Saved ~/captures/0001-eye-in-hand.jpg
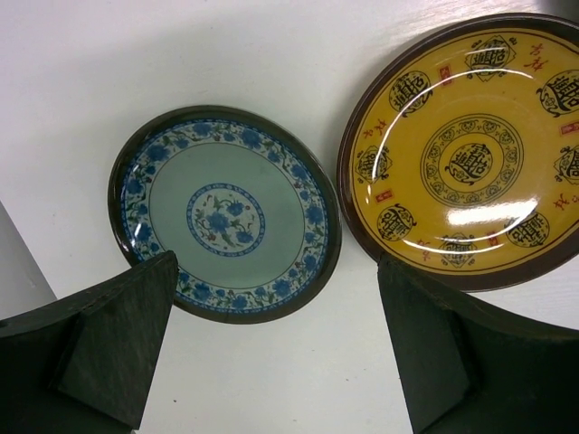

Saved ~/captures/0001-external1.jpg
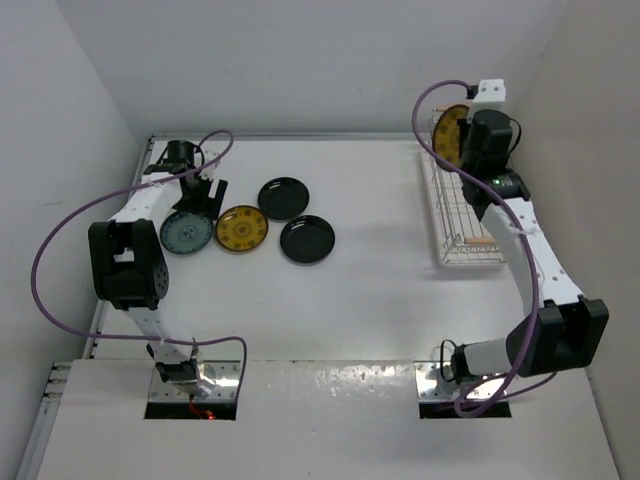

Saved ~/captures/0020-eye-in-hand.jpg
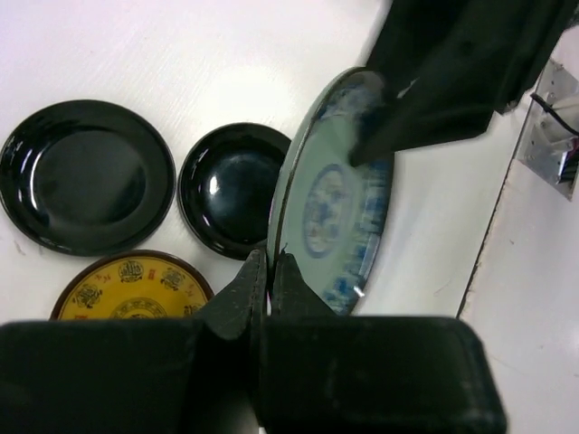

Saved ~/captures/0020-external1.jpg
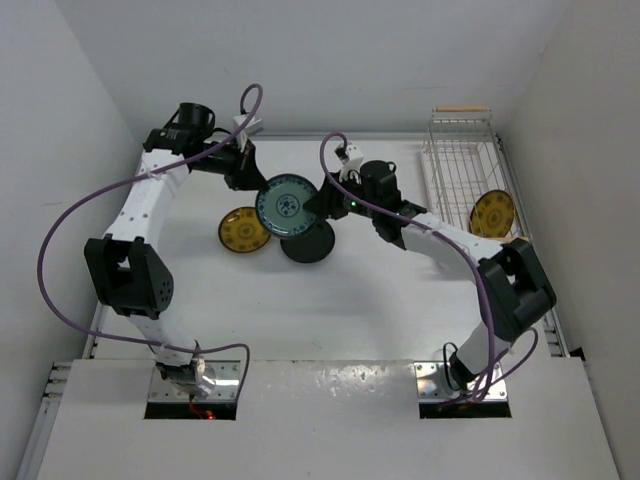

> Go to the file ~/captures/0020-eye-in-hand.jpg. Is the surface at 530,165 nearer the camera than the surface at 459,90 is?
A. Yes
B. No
B. No
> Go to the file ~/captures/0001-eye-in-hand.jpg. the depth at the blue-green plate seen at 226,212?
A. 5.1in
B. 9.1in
B. 9.1in
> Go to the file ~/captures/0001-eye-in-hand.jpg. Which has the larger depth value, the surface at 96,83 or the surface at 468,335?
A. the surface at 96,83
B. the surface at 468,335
A. the surface at 96,83
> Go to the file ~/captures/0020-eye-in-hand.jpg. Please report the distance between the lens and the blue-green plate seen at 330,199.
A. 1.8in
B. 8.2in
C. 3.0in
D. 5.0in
B. 8.2in
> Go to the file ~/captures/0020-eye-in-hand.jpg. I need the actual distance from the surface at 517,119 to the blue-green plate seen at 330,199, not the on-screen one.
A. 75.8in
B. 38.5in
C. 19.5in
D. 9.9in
C. 19.5in
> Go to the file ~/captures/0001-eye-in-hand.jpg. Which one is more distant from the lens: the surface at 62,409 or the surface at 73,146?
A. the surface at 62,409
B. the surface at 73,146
B. the surface at 73,146
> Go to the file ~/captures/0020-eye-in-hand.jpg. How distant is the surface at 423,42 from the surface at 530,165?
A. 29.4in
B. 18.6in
B. 18.6in
